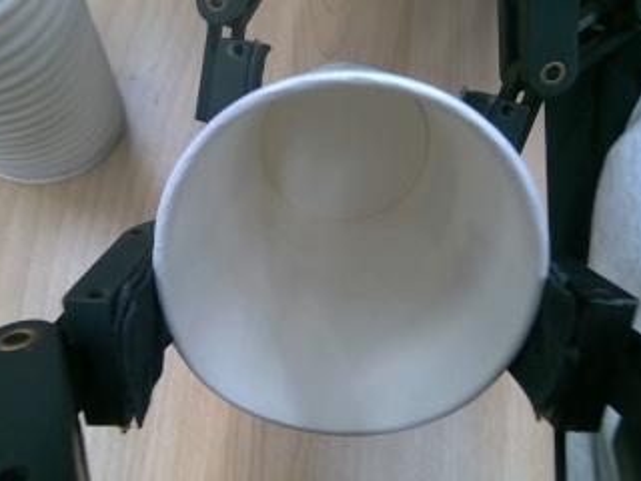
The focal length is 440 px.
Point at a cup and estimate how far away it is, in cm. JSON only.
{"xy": [349, 249], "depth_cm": 13.5}
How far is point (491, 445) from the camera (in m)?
0.192
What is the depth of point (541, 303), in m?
0.077
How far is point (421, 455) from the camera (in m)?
0.187
